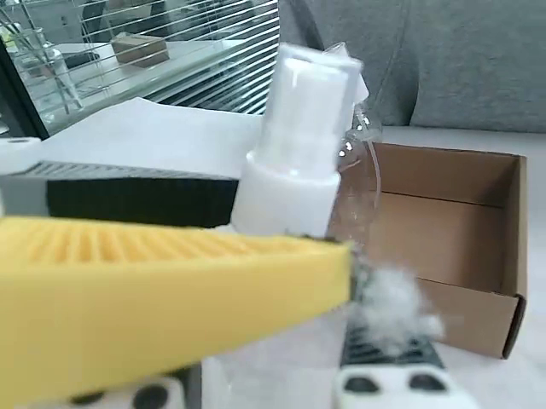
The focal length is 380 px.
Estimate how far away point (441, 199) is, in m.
0.34
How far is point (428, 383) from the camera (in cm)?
7.1
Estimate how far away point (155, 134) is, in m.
0.53
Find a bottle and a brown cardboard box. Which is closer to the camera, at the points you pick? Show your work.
Bottle: pixel (288, 183), depth ≈ 8.6 cm
Brown cardboard box: pixel (452, 221), depth ≈ 31.5 cm
Depths: 8.6 < 31.5
Closer to the camera: bottle
